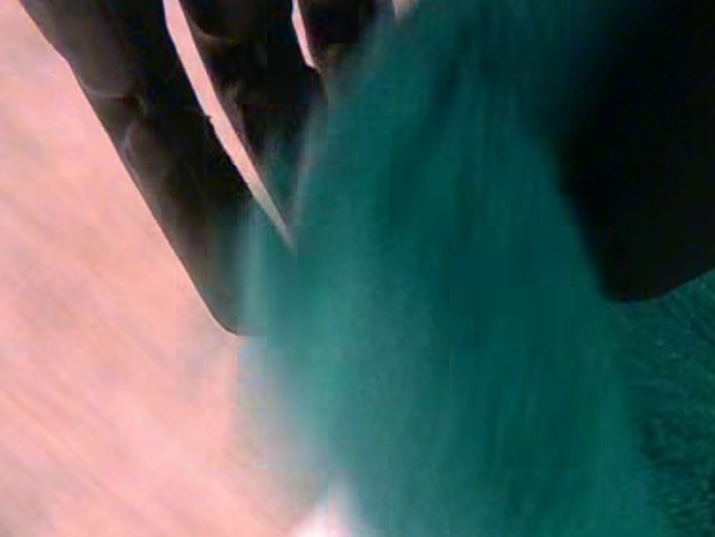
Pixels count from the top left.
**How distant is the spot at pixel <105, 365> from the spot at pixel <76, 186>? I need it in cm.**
Roughly 13.4 cm.

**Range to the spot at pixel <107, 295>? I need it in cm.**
Roughly 58.4 cm.

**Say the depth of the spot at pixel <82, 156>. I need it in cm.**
Roughly 57.3 cm.

